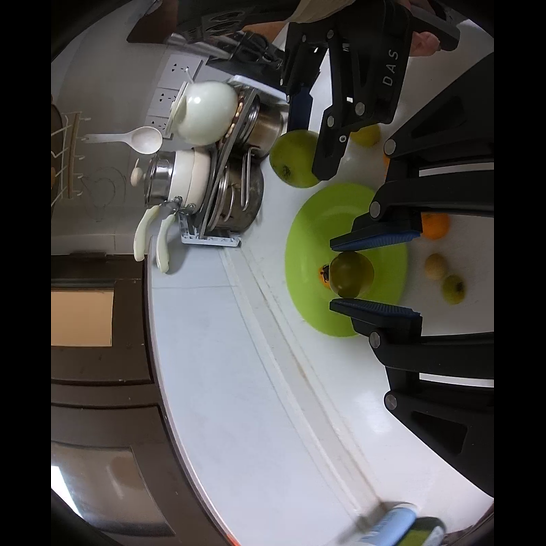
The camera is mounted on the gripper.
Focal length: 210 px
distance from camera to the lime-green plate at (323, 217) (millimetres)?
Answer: Around 317 millimetres
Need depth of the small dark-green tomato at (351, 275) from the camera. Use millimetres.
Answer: Around 113 millimetres
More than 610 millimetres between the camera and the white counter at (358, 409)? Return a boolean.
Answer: False
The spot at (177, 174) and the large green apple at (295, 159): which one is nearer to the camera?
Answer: The large green apple at (295, 159)
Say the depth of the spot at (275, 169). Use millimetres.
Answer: Around 152 millimetres
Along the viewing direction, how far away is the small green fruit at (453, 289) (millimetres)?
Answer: Around 154 millimetres
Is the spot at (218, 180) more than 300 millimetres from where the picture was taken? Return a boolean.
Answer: True
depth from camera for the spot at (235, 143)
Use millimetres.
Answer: Around 414 millimetres
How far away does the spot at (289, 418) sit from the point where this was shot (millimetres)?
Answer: Around 299 millimetres
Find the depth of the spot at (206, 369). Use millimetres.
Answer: Around 309 millimetres
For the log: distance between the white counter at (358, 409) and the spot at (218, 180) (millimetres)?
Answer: Around 503 millimetres
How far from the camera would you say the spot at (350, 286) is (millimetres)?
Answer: Around 113 millimetres
